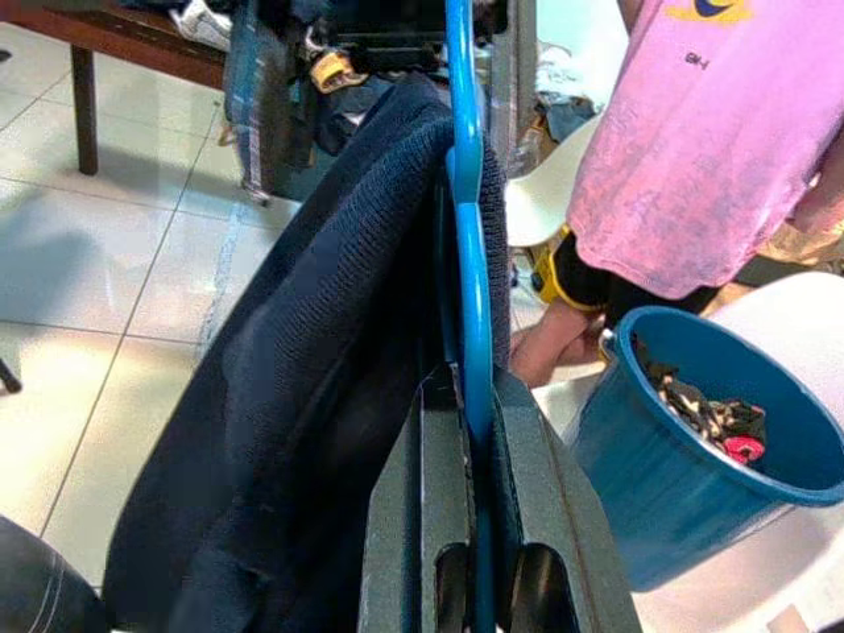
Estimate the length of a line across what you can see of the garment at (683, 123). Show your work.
Actual span ≈ 27.6 cm
Edges: (613, 96), (814, 173)
Apparent span = √((814 - 613)² + (173 - 96)²) = 215 px
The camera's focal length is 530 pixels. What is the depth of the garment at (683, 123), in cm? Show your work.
Distance from the camera = focal length × actual span / apparent span = 530 × 27.6 / 215 = 68.0 cm
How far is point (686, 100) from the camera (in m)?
0.701
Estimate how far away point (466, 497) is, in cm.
7.1
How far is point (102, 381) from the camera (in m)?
1.261
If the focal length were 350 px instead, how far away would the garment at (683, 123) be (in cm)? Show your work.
Distance from the camera = focal length × actual span / apparent span = 350 × 27.6 / 215 = 44.9 cm
